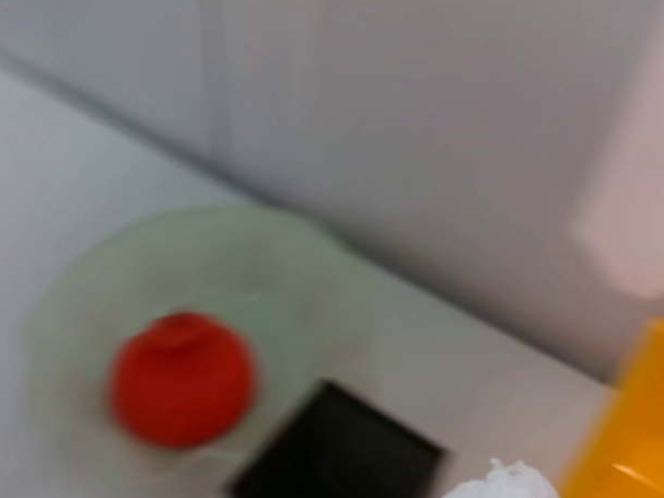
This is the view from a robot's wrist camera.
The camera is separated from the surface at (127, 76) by 61.9 centimetres.
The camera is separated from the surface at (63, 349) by 44.0 centimetres.
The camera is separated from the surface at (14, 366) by 46.1 centimetres.
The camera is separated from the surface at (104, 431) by 41.9 centimetres.
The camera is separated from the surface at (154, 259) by 50.0 centimetres.
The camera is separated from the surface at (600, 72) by 35.8 centimetres.
